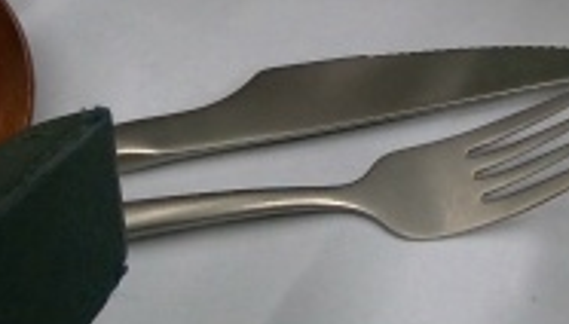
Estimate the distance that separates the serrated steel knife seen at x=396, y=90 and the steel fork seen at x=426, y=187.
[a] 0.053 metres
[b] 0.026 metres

[b] 0.026 metres

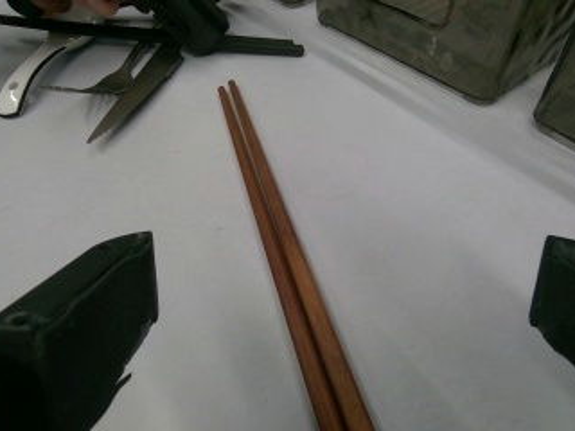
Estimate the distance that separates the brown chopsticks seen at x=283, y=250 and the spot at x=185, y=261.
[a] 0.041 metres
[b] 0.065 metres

[a] 0.041 metres

